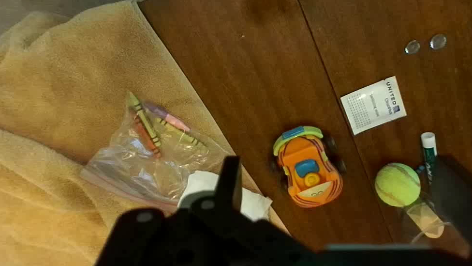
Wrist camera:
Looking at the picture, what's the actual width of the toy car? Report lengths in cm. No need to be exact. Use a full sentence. The breadth of the toy car is about 6 centimeters.
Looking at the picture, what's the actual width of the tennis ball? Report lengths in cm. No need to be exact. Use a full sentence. The breadth of the tennis ball is about 6 centimeters.
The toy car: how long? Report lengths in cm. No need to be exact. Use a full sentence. The longest visible dimension of the toy car is 12 centimeters.
